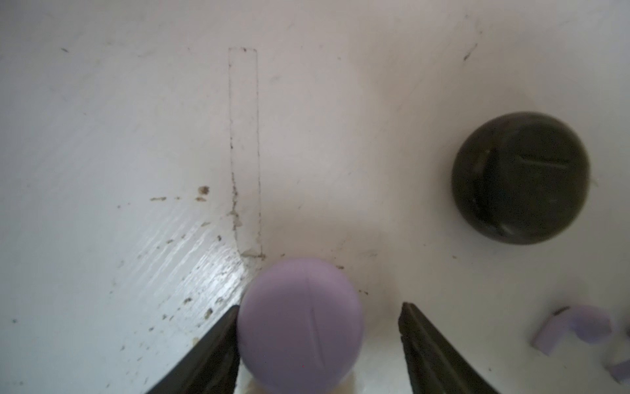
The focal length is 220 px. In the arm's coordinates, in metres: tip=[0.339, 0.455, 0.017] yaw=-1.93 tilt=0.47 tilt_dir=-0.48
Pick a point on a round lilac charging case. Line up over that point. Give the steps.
Round lilac charging case: pixel (302, 323)
Spot straight below the gripper: (320, 317)
Offset right in the image ≈ -0.008 m
Offset up in the image ≈ 0.004 m
Image right, in the arm's axes = (cos(yaw), sin(yaw)) = (cos(-1.93), sin(-1.93)) = (-0.352, -0.936)
Image up, in the arm's axes = (-sin(yaw), cos(yaw)) = (0.936, -0.352)
Move = offset right * image right + offset up * image up = -0.008 * (-0.352, -0.936) + 0.004 * (0.936, -0.352) = (0.007, 0.006) m
Goal = tip + move = (0.339, 0.455) + (0.007, 0.006) = (0.346, 0.461) m
Distance to move = sqrt(0.007^2 + 0.006^2) = 0.009 m
Lined up before the move (within 0.02 m)? 0.009 < 0.02, so yes
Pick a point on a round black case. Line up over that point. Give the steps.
Round black case: pixel (519, 177)
Spot straight below the gripper: (320, 317)
Offset right in the image ≈ 0.074 m
Offset up in the image ≈ 0.054 m
Image right, in the arm's axes = (cos(yaw), sin(yaw)) = (cos(-1.93), sin(-1.93)) = (-0.352, -0.936)
Image up, in the arm's axes = (-sin(yaw), cos(yaw)) = (0.936, -0.352)
Move = offset right * image right + offset up * image up = 0.074 * (-0.352, -0.936) + 0.054 * (0.936, -0.352) = (0.024, -0.088) m
Goal = tip + move = (0.339, 0.455) + (0.024, -0.088) = (0.363, 0.367) m
Distance to move = sqrt(0.024^2 + (-0.088)^2) = 0.091 m
Lined up before the move (within 0.02 m)? 0.091 >= 0.02, so no
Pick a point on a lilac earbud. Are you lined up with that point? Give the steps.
Lilac earbud: pixel (572, 327)
Spot straight below the gripper: (320, 317)
Offset right in the image ≈ 0.117 m
Offset up in the image ≈ -0.010 m
Image right, in the arm's axes = (cos(yaw), sin(yaw)) = (cos(-1.93), sin(-1.93)) = (-0.352, -0.936)
Image up, in the arm's axes = (-sin(yaw), cos(yaw)) = (0.936, -0.352)
Move = offset right * image right + offset up * image up = 0.117 * (-0.352, -0.936) + (-0.010) * (0.936, -0.352) = (-0.051, -0.106) m
Goal = tip + move = (0.339, 0.455) + (-0.051, -0.106) = (0.288, 0.349) m
Distance to move = sqrt((-0.051)^2 + (-0.106)^2) = 0.118 m
Lined up (within 0.02 m)? 0.118 >= 0.02, so no
